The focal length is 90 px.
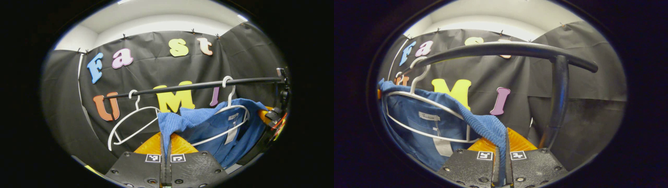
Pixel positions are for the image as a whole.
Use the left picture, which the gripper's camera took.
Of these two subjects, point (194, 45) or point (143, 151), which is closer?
point (143, 151)

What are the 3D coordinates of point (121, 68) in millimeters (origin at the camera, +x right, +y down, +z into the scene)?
(-379, -264, 611)

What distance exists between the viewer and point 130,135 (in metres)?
0.635

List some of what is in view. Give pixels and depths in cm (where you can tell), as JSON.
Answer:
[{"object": "rail", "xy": [193, 85], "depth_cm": 21.1}, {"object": "blue shirt", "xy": [221, 122]}, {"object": "empty hanger", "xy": [130, 122]}, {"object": "white hanger", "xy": [235, 107]}]

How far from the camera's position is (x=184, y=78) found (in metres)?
0.671

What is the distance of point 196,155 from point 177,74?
67.1 cm

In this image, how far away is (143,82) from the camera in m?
0.654

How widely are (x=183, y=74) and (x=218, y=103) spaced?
1.563ft

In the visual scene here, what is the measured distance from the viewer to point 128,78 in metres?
0.633

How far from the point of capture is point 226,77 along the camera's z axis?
178 millimetres

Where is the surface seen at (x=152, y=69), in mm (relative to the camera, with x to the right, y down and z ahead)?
(-115, -249, 651)

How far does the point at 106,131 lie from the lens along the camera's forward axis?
2.051 feet

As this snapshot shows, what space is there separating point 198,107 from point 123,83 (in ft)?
2.229

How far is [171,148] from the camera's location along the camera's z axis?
3.31 inches

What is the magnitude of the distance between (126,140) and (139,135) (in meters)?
0.173

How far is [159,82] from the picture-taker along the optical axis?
66.3 cm

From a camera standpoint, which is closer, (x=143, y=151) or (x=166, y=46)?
(x=143, y=151)
